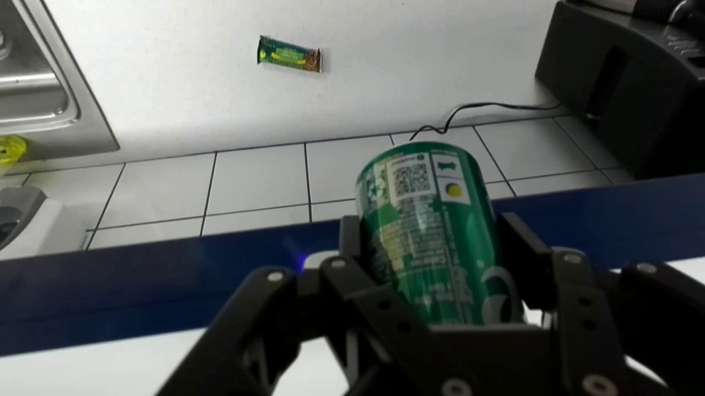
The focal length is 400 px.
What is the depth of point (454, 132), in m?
0.953
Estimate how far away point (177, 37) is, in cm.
73.9
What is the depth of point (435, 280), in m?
0.131
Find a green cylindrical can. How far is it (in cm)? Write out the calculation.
Location: (424, 209)
Edge pixels: (368, 261), (495, 222)
Apparent size = √((495 − 368)² + (261 − 222)²) = 133 px
Real size ≈ 4.9 cm
Depth = focal length × real size / apparent size = 400 × 4.9 / 133 = 14.7 cm
